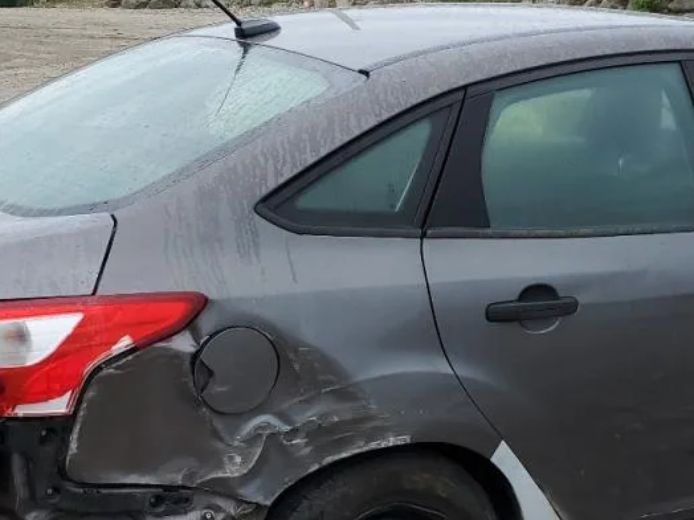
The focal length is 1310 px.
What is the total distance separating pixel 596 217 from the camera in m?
3.21

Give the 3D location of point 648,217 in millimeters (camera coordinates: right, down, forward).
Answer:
(760, -108, 3278)

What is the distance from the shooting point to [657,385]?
10.4ft

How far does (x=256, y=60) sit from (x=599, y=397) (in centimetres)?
121

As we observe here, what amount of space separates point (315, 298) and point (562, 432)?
2.36ft

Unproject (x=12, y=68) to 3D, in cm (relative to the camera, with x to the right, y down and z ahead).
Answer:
(-471, -270, 1958)

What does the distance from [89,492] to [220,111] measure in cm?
102

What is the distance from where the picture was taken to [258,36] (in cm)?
357

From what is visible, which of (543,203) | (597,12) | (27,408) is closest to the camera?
(27,408)

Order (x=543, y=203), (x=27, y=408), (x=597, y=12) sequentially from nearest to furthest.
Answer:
1. (x=27, y=408)
2. (x=543, y=203)
3. (x=597, y=12)

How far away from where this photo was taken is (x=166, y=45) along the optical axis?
389 cm

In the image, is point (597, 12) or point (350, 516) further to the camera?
point (597, 12)

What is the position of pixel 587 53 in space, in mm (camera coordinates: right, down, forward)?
(610, -522, 3337)

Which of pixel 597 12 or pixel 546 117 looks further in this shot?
pixel 597 12

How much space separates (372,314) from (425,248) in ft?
0.74

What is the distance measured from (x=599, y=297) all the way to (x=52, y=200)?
1.26 meters

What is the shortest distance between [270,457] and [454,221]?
2.33ft

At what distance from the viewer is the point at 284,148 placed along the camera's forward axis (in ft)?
9.52

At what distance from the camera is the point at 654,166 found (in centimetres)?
335

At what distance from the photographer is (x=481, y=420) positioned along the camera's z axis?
2910 mm

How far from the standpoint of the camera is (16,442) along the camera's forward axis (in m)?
2.52

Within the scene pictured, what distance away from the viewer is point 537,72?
10.6 ft
